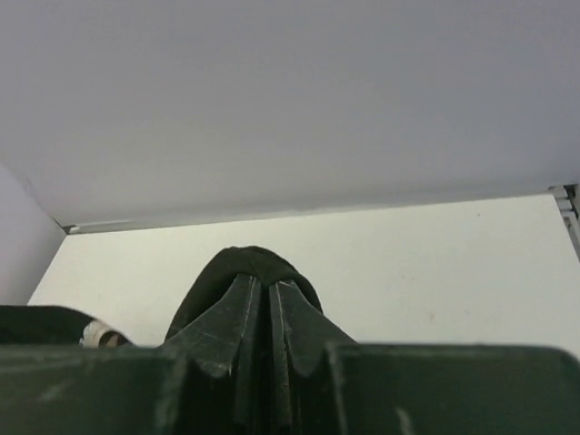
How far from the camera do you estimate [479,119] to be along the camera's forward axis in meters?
0.73

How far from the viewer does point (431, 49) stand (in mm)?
648

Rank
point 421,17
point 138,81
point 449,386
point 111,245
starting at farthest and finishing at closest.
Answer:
point 111,245 > point 138,81 > point 421,17 > point 449,386

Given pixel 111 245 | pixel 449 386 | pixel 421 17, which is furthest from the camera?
pixel 111 245

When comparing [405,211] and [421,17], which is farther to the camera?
[405,211]

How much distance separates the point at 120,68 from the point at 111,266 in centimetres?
45.2

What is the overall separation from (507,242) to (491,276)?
3.03 inches

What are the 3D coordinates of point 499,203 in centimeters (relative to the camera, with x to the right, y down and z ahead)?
(38.7, -2.6, 82.0)

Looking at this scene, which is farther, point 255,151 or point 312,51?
point 255,151

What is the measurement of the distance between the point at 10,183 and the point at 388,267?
0.88 m

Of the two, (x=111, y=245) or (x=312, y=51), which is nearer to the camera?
(x=312, y=51)

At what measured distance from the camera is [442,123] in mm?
743

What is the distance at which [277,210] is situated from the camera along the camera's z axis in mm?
961

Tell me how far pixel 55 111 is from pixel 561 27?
2.822 feet

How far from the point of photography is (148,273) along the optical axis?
92.7 cm

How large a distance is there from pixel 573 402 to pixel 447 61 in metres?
0.71

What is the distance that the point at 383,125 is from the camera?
29.98 inches

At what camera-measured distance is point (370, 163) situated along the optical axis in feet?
2.72

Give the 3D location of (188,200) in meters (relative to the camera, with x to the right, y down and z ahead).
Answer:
(-0.230, -0.039, 0.984)

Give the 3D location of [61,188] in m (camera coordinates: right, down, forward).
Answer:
(-0.543, -0.070, 1.015)

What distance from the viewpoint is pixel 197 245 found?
3.109 ft

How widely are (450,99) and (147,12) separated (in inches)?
19.38

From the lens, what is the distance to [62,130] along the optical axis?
2.852 ft
